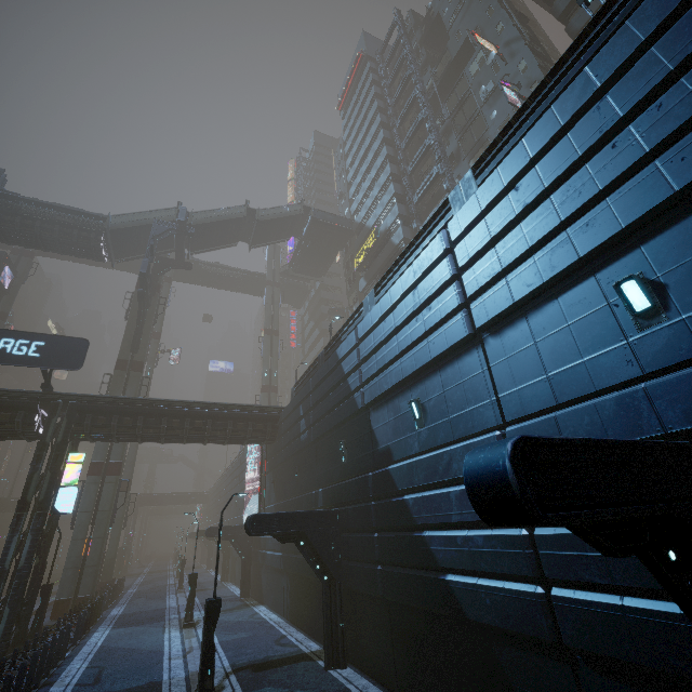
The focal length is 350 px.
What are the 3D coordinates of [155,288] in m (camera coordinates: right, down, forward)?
(-19.60, -5.94, 35.53)

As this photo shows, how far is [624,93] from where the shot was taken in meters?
5.96

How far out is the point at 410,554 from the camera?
958 centimetres

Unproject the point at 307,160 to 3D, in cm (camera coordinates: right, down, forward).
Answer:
(-859, -4150, 7744)

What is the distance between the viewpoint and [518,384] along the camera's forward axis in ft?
24.2

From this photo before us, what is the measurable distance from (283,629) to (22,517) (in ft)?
47.5

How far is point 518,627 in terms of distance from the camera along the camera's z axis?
644cm

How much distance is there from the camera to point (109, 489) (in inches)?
1070

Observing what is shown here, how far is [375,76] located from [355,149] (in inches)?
357

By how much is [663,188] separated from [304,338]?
195 feet

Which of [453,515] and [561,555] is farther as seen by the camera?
[453,515]

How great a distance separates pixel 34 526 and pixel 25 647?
6.42 m

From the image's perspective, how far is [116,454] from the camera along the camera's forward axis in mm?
28344

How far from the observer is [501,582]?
6969 mm

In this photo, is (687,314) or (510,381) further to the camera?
(510,381)

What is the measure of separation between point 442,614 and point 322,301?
172 ft

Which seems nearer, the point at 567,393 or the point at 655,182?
the point at 655,182

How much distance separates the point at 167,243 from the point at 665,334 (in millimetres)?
40880

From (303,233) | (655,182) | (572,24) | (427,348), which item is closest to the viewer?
(655,182)

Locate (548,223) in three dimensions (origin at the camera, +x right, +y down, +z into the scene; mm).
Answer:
(4088, -2474, 6977)

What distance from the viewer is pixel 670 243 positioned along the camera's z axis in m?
5.25

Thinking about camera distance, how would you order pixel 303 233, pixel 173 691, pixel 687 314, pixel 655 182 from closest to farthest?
pixel 687 314 → pixel 655 182 → pixel 173 691 → pixel 303 233

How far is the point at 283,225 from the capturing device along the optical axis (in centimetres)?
4253
